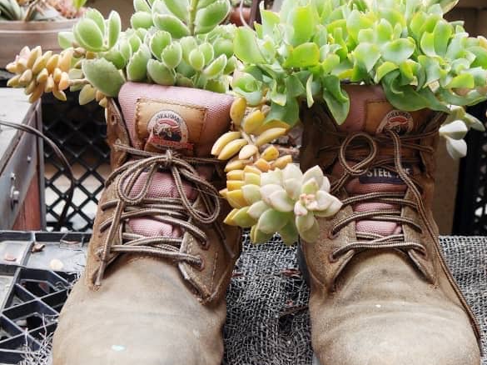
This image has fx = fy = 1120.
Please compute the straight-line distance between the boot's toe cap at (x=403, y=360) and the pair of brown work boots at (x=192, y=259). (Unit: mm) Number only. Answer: 160
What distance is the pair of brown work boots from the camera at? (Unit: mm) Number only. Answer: 750
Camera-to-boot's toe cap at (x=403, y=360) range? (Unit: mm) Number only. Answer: 680
